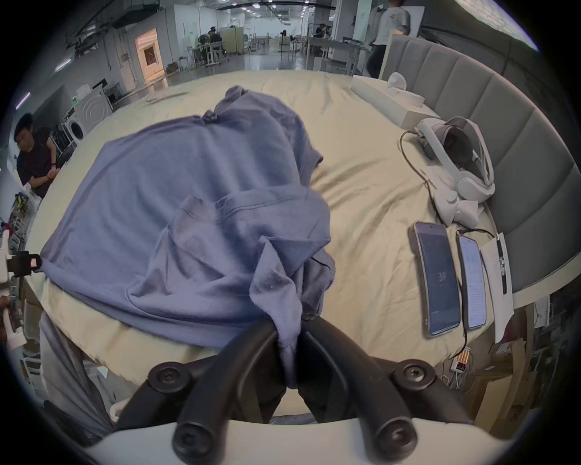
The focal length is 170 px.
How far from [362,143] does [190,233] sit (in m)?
0.336

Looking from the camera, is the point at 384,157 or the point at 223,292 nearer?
the point at 223,292

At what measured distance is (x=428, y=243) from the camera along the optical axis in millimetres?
196

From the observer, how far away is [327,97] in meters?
0.408

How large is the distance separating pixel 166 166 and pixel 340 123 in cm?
36.8

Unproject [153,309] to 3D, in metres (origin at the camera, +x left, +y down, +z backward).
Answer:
(0.134, 0.076, -0.123)

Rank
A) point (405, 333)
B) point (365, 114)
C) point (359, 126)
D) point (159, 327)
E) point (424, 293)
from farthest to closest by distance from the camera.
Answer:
point (365, 114), point (359, 126), point (424, 293), point (405, 333), point (159, 327)

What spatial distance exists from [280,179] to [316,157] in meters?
0.075

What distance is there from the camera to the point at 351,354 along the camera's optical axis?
0.181ft

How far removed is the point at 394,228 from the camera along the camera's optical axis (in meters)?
0.211

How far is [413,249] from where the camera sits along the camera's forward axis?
0.198 meters

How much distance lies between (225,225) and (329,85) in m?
0.669

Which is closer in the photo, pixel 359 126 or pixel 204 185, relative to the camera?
pixel 204 185

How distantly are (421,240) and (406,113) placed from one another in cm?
38.8

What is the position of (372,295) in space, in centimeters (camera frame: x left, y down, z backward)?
(-9.1, 6.9, -16.9)

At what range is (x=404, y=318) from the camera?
0.513ft

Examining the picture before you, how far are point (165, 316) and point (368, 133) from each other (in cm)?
46.5

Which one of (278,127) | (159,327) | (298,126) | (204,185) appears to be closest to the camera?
(159,327)

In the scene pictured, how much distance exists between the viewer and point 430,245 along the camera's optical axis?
19.5 centimetres

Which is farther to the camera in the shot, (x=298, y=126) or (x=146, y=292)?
(x=298, y=126)

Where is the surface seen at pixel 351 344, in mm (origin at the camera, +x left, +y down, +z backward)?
(-27, 48, -62)

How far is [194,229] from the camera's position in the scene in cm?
16.8

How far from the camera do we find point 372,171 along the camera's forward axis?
0.851ft
